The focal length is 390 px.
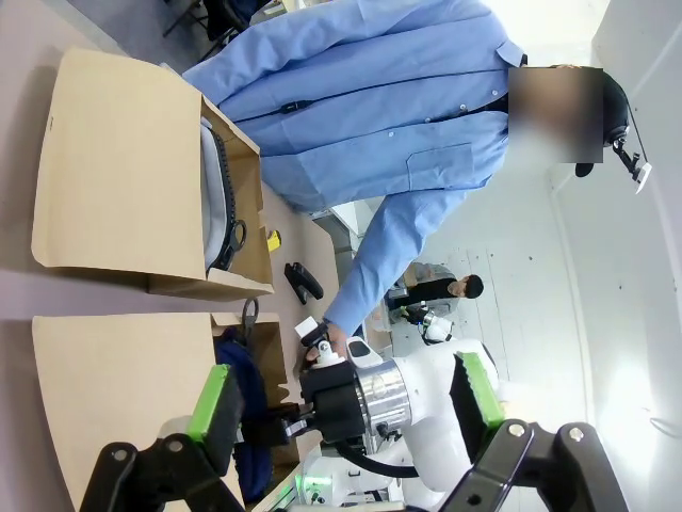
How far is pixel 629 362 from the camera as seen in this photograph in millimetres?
2537

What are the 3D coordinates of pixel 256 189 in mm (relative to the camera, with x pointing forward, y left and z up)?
(595, 133, 114)

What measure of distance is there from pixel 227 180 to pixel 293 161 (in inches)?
13.56

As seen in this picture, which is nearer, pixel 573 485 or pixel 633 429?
pixel 573 485

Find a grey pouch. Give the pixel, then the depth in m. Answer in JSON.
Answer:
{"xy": [218, 192], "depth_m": 0.435}

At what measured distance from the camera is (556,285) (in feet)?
11.458

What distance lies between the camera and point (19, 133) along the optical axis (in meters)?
0.250

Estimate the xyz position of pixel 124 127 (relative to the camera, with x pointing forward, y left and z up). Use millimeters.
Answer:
(311, 204, 127)

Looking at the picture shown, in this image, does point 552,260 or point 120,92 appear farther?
point 552,260

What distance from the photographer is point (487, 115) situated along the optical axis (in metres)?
0.666

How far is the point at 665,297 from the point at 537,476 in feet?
9.841

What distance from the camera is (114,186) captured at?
296 millimetres

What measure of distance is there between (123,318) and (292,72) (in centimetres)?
55.5

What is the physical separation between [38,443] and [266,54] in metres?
0.666

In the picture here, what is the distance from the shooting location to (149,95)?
34.2cm

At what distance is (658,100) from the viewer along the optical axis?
1759 millimetres

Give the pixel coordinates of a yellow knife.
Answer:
(274, 240)

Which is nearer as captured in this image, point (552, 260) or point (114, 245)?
point (114, 245)

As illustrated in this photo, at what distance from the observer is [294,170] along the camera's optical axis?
0.817m
